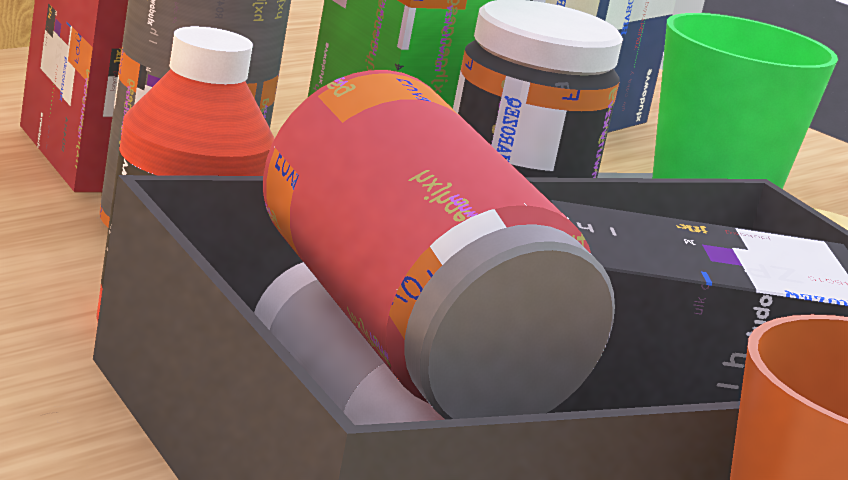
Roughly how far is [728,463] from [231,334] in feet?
0.543

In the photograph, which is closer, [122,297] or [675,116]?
[122,297]

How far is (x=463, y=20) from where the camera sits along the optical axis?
901 mm

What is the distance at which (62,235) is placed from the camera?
2.821 ft

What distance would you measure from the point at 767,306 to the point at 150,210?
0.739ft

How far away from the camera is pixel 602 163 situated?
3.613ft

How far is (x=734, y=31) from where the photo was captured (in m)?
1.051

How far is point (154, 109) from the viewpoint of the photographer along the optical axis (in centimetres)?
74.7

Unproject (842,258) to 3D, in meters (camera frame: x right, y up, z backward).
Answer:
(0.163, -0.007, -0.768)

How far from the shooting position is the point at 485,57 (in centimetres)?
84.7

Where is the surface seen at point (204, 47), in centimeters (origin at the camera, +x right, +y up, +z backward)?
(-8.2, 7.2, -74.0)

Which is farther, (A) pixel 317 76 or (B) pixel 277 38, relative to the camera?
(A) pixel 317 76

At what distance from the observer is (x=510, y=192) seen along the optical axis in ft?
2.046

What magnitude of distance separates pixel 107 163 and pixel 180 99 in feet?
0.412

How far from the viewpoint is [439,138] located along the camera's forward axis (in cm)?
65.1

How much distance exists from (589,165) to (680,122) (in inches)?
6.14

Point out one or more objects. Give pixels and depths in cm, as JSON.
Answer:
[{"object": "jar", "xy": [437, 248], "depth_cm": 60.8}]

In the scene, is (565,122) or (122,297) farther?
(565,122)
